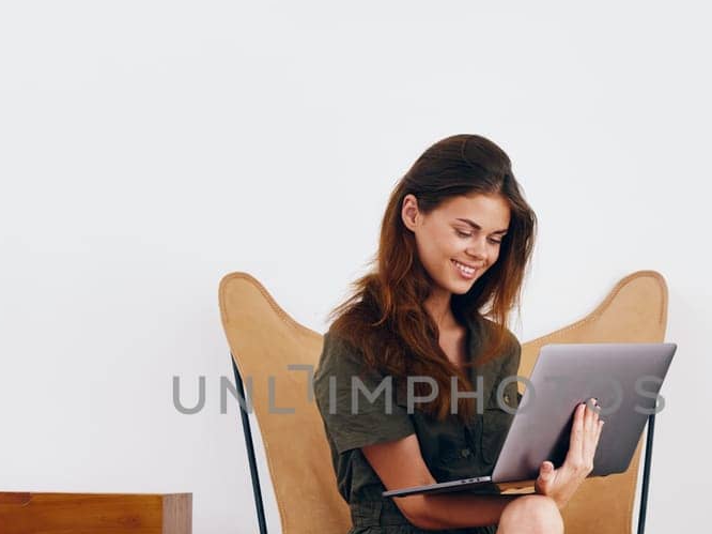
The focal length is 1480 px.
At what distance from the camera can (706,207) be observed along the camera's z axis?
278 cm

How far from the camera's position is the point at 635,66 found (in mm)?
2831

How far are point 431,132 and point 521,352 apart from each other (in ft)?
1.72

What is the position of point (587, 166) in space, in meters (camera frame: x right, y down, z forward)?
(0.44, -0.19, 2.81)

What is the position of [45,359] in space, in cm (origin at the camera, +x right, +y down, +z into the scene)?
(-59, 18, 283)

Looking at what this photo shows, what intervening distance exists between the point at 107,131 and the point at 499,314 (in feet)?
3.06

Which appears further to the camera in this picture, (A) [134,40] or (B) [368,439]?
(A) [134,40]

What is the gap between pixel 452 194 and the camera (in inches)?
89.4

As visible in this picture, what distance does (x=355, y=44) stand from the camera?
9.43ft

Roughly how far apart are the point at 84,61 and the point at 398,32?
0.60 meters

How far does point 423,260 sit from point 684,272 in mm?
665

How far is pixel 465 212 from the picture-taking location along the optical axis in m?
2.27

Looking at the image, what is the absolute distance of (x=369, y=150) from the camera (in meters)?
2.85

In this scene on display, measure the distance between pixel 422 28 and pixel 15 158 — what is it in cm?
82

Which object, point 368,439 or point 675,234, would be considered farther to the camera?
point 675,234

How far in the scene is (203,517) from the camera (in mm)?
2758

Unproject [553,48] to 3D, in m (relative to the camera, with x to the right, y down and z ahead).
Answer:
(0.38, -0.41, 2.85)

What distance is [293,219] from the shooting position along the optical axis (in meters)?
2.84

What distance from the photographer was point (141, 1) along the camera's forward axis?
292 cm

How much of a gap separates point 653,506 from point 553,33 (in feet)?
3.00

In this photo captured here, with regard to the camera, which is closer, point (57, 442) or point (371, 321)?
point (371, 321)
